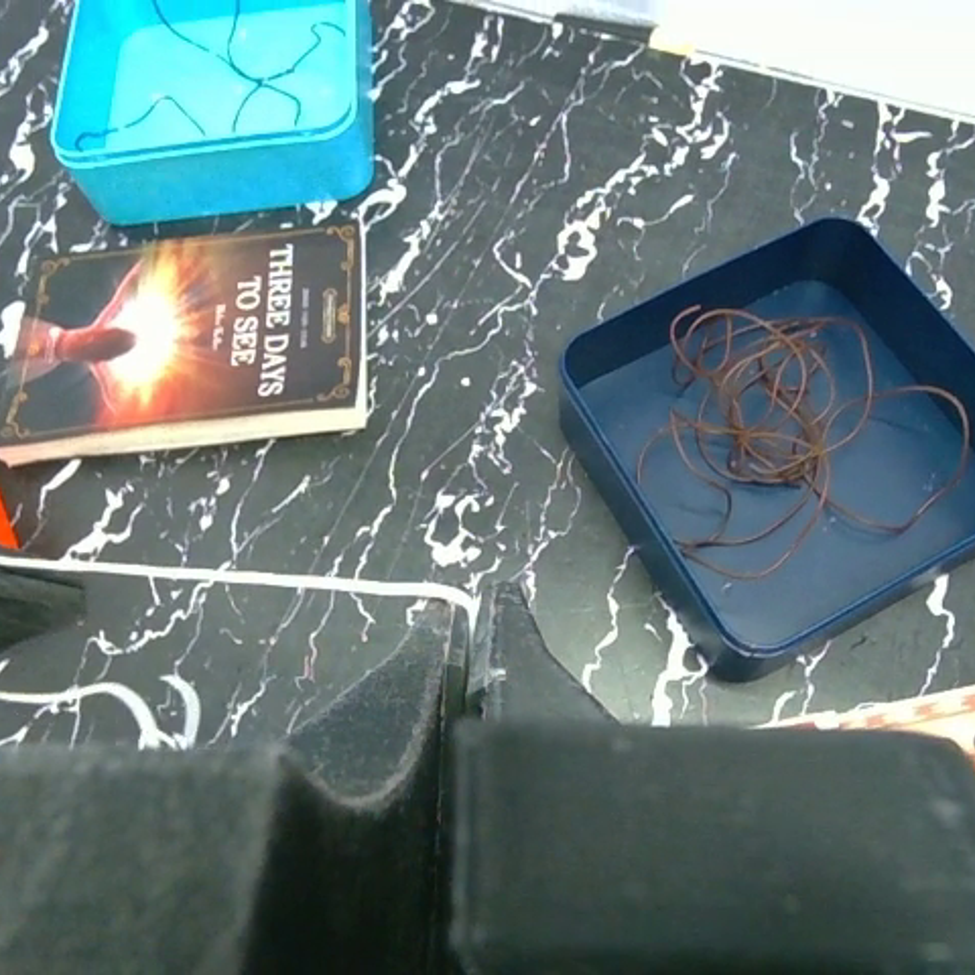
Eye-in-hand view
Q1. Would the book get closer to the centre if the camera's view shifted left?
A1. yes

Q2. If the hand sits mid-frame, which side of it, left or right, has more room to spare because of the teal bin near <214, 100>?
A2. right

